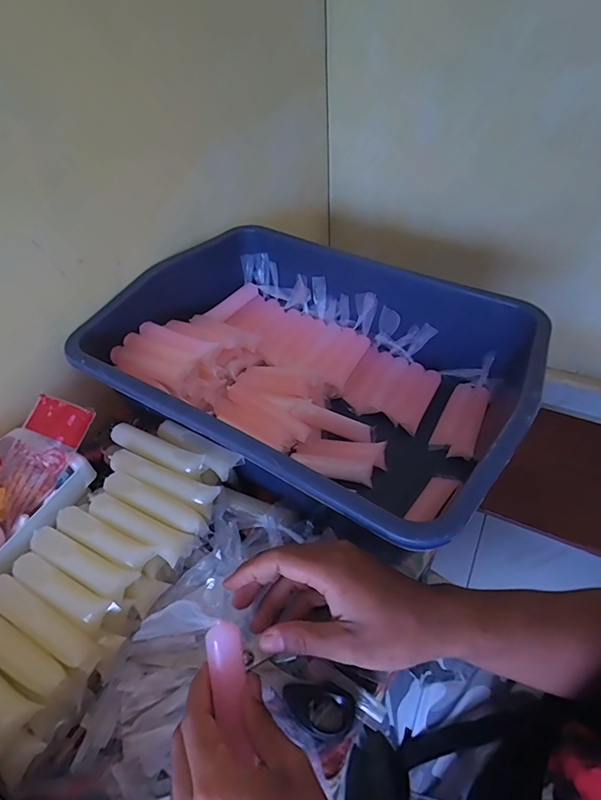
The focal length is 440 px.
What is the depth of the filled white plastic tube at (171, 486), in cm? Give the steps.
Edge pixels: (109, 461), (213, 502)
True size ≈ 11.8 cm
Size in pixels = √((213 − 109)² + (502 − 461)²) = 112 px
Distance = focal length × true size / size in pixels = 440 × 11.8 / 112 = 46.4 cm
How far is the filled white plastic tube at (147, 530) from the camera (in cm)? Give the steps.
Edge pixels: (88, 505), (188, 554)
True size ≈ 11.0 cm
Size in pixels = √((188 − 88)² + (554 − 505)²) = 111 px
Distance = focal length × true size / size in pixels = 440 × 11.0 / 111 = 43.6 cm
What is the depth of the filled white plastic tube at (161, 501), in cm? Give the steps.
Edge pixels: (105, 479), (206, 532)
True size ≈ 11.6 cm
Size in pixels = √((206 − 105)² + (532 − 479)²) = 114 px
Distance = focal length × true size / size in pixels = 440 × 11.6 / 114 = 44.8 cm
